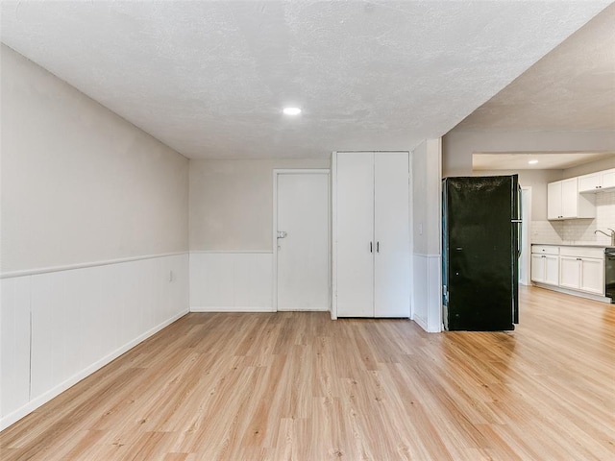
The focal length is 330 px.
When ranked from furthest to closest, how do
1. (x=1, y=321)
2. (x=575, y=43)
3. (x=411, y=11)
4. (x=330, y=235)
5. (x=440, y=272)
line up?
(x=330, y=235)
(x=440, y=272)
(x=575, y=43)
(x=1, y=321)
(x=411, y=11)

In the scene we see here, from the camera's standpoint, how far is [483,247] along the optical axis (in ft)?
12.0

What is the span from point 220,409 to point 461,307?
9.08ft

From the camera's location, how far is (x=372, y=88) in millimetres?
2389

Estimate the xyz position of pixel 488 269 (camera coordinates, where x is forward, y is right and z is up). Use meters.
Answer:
(3.65, 1.98, -0.43)

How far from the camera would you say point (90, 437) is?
1.78m

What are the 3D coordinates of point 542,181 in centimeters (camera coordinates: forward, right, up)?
(675, 474, 98)

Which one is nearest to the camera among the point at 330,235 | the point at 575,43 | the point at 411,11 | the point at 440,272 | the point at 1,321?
the point at 411,11

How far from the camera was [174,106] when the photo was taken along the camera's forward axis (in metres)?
2.73

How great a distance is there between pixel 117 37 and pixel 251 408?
225cm

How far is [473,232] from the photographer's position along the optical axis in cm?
367

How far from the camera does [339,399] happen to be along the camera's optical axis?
7.15 ft

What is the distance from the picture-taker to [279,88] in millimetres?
2408

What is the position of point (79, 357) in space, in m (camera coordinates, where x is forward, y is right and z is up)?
(2.46, -1.68, -0.94)

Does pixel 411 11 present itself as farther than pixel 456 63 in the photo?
No

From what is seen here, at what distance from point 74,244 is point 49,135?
2.49ft

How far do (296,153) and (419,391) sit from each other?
3.15 metres

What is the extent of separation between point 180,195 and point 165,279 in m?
1.16

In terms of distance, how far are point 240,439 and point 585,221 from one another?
718 centimetres

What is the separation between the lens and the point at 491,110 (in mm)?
3410

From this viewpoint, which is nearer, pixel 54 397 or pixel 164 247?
pixel 54 397

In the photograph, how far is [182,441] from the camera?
5.70ft

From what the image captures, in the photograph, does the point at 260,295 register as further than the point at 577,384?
Yes
